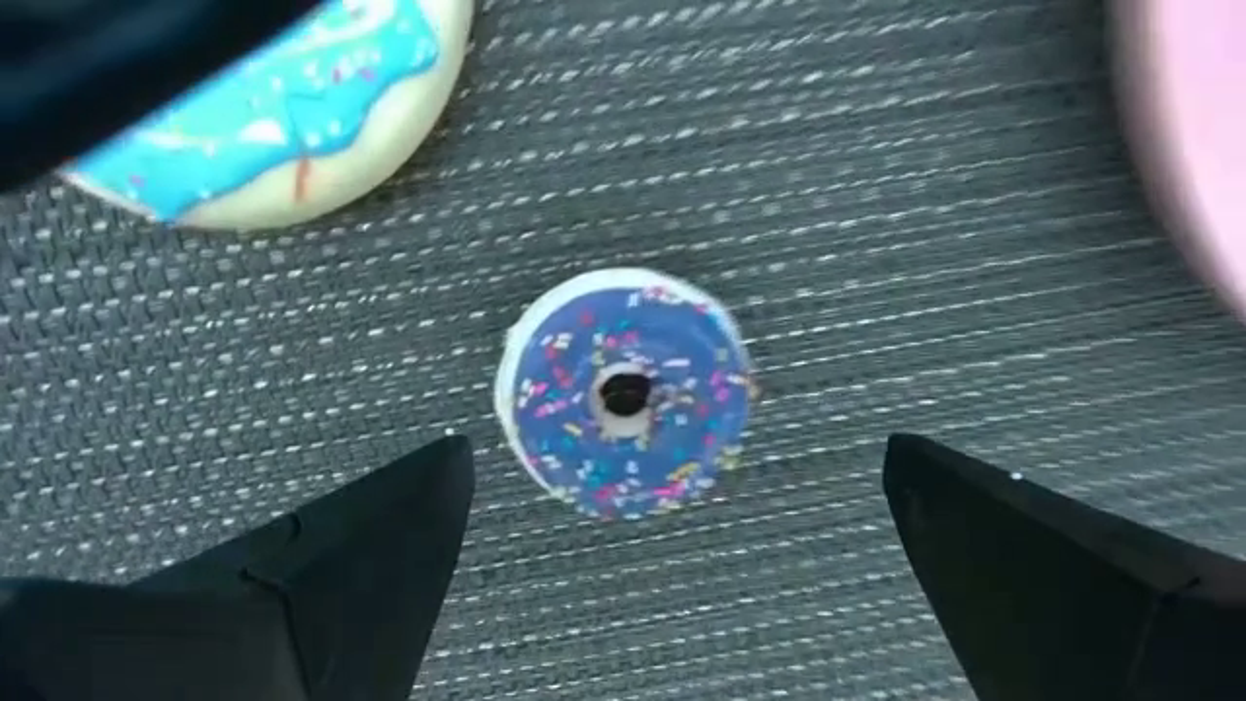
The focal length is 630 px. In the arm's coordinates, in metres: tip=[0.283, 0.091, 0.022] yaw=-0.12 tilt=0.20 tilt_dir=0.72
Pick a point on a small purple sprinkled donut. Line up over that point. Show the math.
Small purple sprinkled donut: pixel (623, 396)
Where the gripper would land: (672, 444)
Error right in the image: about -0.009 m
Error up in the image: about 0.009 m
Image right, in the arm's axes = (cos(yaw), sin(yaw)) = (cos(-0.12), sin(-0.12)) = (0.993, -0.120)
Image up, in the arm's axes = (-sin(yaw), cos(yaw)) = (0.120, 0.993)
Move = error right * image right + error up * image up = -0.009 * (0.993, -0.120) + 0.009 * (0.120, 0.993) = (-0.008, 0.010) m
Goal = tip + move = (0.283, 0.091) + (-0.008, 0.010) = (0.275, 0.101) m
Length of the move = sqrt((-0.008)^2 + 0.010^2) = 0.013 m
Lined up before the move (within 0.02 m)? 0.013 < 0.02, so yes
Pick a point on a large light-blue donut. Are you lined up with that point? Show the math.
Large light-blue donut: pixel (275, 98)
Where the gripper would land: (672, 444)
Error right in the image: about -0.061 m
Error up in the image: about 0.059 m
Image right, in the arm's axes = (cos(yaw), sin(yaw)) = (cos(-0.12), sin(-0.12)) = (0.993, -0.120)
Image up, in the arm's axes = (-sin(yaw), cos(yaw)) = (0.120, 0.993)
Move = error right * image right + error up * image up = -0.061 * (0.993, -0.120) + 0.059 * (0.120, 0.993) = (-0.053, 0.066) m
Goal = tip + move = (0.283, 0.091) + (-0.053, 0.066) = (0.230, 0.157) m
Length of the move = sqrt((-0.053)^2 + 0.066^2) = 0.085 m
Lined up (within 0.02 m)? 0.085 >= 0.02, so no
